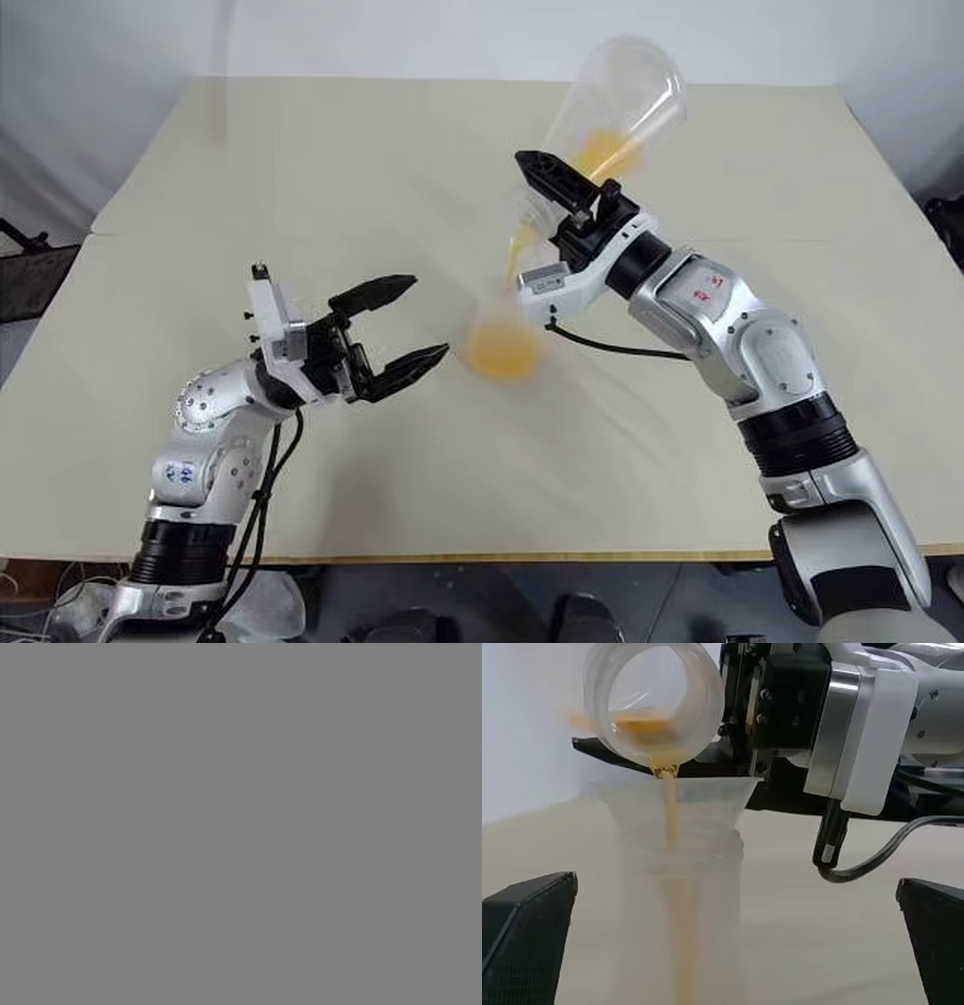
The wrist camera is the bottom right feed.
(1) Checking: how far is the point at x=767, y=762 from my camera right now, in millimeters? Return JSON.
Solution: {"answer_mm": 191}
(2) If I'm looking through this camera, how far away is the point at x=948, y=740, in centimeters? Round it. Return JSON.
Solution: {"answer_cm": 22}
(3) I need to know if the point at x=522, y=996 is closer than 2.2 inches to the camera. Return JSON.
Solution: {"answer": false}
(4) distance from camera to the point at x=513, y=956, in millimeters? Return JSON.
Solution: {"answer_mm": 66}
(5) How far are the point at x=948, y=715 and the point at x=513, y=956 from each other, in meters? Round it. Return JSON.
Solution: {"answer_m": 0.21}
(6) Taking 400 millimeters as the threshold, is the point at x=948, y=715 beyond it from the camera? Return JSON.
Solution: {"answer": false}
